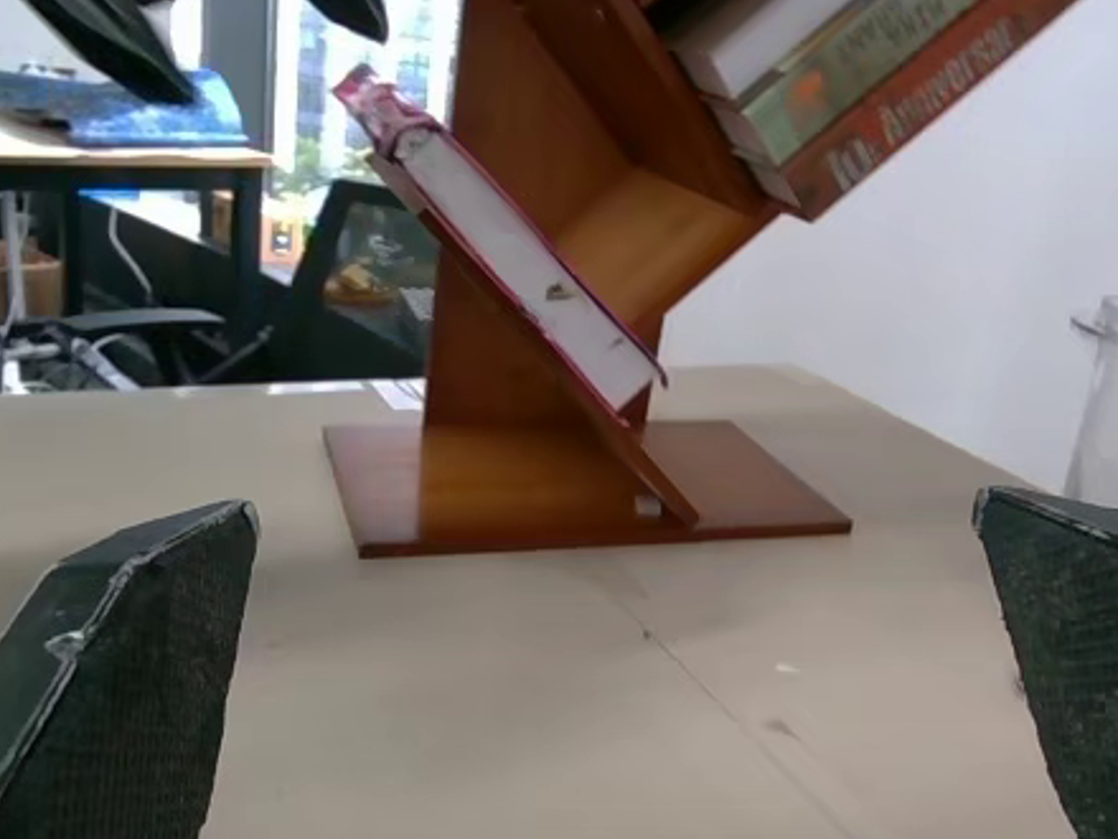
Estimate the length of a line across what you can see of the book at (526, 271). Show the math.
Physical size ≈ 21.2 cm
Edge pixels: (344, 80), (643, 393)
Size in the image = √((643 - 344)² + (393 - 80)²) = 433 px
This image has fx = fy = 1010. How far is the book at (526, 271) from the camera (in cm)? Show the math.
Depth = focal length × physical size / size in the image = 1010 × 21.2 / 433 = 49.5 cm
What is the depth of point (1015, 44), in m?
0.493
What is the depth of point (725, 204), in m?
0.548
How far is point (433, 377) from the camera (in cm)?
66.2
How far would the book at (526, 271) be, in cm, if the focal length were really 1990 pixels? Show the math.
Depth = focal length × physical size / size in the image = 1990 × 21.2 / 433 = 97.4 cm
